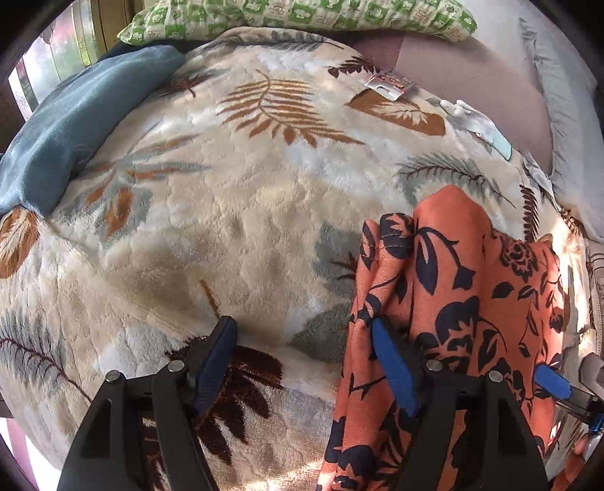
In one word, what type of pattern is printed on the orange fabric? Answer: Floral
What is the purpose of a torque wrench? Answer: A torque wrench is used to tighten a fastener to a specified torque.
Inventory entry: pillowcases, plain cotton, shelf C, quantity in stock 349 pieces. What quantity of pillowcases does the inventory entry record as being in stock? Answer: The entry records 349 pieces in stock.
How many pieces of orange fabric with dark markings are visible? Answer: There is one piece of orange fabric with dark markings.
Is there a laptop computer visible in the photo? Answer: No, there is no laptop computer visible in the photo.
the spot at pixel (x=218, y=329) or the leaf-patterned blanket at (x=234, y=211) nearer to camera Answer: The spot at pixel (x=218, y=329).
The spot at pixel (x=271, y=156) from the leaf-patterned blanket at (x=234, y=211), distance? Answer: Approx. 6.1 centimetres.
